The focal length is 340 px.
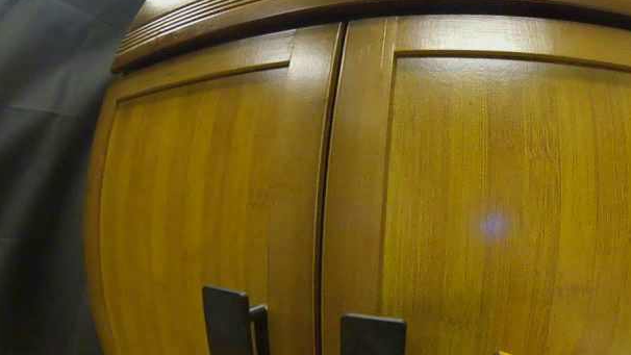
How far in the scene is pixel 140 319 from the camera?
0.832 ft

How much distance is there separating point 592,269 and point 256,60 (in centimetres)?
27.1

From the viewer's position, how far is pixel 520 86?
0.514 ft

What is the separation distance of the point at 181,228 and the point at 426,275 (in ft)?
0.596

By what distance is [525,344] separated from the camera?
0.130 m

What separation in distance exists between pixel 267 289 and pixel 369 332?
0.084 metres

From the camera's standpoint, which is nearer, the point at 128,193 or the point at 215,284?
the point at 215,284

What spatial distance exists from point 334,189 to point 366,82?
7.7 cm

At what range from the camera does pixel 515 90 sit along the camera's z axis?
0.517 ft

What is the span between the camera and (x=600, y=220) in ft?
0.406

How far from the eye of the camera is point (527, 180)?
0.483 ft

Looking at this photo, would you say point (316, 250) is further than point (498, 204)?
Yes

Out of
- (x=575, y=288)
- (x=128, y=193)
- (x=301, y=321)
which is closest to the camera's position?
(x=575, y=288)

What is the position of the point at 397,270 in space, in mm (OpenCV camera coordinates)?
(43, 58, 171)

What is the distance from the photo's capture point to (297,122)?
8.39 inches

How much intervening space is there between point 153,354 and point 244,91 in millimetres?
273

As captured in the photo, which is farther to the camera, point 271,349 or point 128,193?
point 128,193

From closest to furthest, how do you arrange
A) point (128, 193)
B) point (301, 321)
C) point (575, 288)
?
point (575, 288) < point (301, 321) < point (128, 193)

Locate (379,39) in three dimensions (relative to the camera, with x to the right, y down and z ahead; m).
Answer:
(0.037, -0.104, 0.200)

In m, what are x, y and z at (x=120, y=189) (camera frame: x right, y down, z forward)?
(-0.189, 0.008, 0.278)

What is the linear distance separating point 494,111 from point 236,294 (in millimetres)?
177

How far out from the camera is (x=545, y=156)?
14.4cm

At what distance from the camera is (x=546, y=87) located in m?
0.149
